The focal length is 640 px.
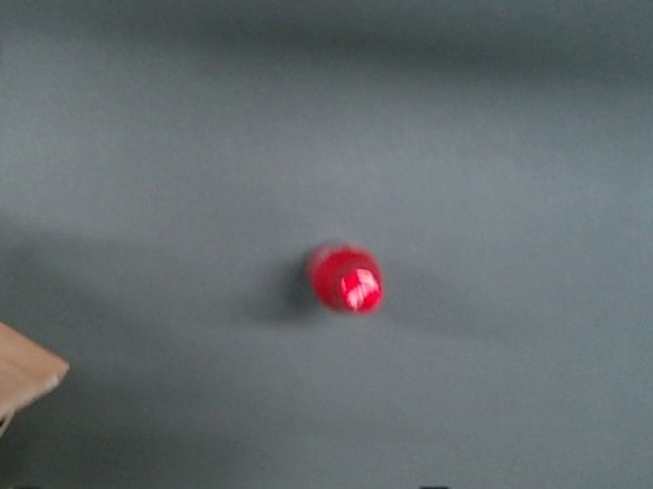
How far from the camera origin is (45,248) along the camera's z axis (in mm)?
568

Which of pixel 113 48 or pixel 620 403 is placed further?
pixel 620 403

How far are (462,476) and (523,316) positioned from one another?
0.542 ft

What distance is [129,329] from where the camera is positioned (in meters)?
0.580

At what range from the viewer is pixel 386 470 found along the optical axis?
609mm

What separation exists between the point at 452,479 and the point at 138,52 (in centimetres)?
49.8

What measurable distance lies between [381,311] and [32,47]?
0.399m

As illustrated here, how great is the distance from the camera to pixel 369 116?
0.592 metres

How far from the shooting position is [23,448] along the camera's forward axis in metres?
0.574

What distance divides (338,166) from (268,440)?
0.267m

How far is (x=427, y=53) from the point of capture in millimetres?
595

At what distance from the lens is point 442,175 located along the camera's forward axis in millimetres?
601

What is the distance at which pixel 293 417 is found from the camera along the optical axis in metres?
0.598

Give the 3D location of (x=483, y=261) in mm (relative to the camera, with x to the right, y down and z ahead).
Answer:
(145, 17, 609)

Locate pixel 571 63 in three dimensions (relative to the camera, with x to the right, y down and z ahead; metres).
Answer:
(0.220, -0.163, 0.608)

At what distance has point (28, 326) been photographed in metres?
0.570

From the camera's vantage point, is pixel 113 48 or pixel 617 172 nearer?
pixel 113 48

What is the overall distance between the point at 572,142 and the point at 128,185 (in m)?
0.409

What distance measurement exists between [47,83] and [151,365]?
27.6cm

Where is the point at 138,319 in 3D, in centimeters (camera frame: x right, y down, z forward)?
(-17.6, 7.0, 58.0)
